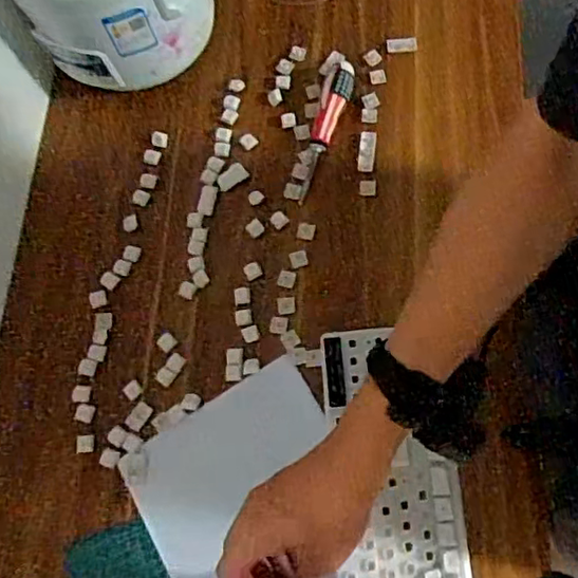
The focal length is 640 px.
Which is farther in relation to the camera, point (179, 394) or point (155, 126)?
point (155, 126)

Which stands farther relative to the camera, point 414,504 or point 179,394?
point 179,394

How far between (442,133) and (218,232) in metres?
0.299

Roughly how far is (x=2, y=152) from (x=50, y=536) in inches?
20.80

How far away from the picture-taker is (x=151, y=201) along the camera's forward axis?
0.798 metres

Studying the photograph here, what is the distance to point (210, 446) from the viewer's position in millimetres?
714

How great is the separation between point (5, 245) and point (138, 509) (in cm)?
48.9

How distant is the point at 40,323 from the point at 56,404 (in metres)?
0.092

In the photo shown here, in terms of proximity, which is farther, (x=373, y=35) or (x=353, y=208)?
(x=373, y=35)

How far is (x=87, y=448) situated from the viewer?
0.726 metres

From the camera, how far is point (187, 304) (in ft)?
2.464

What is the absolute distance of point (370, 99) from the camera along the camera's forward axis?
77.6 centimetres

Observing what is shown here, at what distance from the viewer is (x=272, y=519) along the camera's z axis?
0.458 metres

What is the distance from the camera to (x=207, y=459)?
2.332 feet

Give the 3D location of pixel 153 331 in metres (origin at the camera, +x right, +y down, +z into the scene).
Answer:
(-0.151, 0.046, 0.748)

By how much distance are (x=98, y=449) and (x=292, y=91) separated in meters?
0.475

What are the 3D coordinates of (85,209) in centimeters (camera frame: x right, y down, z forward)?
(-24.1, -9.5, 78.3)

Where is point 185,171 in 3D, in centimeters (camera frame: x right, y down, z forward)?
(-12.8, -14.6, 80.4)

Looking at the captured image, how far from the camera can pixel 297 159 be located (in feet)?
2.526

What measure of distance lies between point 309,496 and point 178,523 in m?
0.277

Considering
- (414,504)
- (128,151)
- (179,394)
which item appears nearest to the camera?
(414,504)

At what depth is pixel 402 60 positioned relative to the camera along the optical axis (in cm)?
79.7

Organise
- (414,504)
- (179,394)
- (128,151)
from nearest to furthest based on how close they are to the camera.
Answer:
1. (414,504)
2. (179,394)
3. (128,151)
